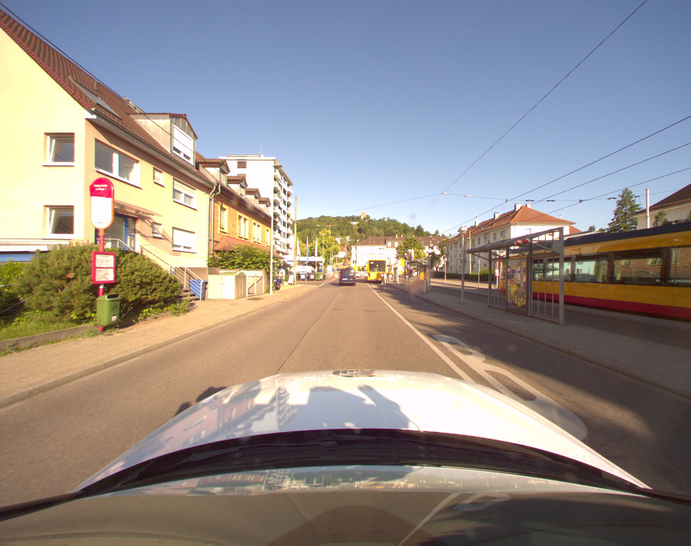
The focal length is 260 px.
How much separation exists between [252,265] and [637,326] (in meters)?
18.1

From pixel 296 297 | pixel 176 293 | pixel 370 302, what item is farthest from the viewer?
pixel 296 297

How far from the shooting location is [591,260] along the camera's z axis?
11.4 metres

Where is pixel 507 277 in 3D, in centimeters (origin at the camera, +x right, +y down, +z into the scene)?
(593, 23, 974)

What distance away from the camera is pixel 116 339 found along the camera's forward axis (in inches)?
226

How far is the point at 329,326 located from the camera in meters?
7.55

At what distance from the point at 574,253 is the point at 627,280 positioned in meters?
2.63

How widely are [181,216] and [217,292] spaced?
19.1ft

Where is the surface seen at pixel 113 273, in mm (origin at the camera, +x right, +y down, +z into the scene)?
(-5809, 45, 6355)

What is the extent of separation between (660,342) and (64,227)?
22.2 meters

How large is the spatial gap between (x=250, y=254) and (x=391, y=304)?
10711mm

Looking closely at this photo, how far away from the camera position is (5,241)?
10.0 metres

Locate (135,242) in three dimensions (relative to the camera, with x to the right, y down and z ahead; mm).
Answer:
(-10169, -1345, 12231)

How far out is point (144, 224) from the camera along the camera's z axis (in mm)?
12676

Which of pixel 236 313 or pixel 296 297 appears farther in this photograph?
pixel 296 297

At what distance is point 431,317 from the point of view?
914cm

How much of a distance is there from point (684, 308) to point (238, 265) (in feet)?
67.4

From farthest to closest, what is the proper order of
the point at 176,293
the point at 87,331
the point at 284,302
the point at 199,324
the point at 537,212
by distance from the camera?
the point at 537,212 → the point at 284,302 → the point at 176,293 → the point at 199,324 → the point at 87,331

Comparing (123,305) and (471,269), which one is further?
(471,269)

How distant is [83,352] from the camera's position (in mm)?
4865

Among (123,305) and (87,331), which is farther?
(123,305)

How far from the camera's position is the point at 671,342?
5855 millimetres

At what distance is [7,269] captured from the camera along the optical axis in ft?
27.6
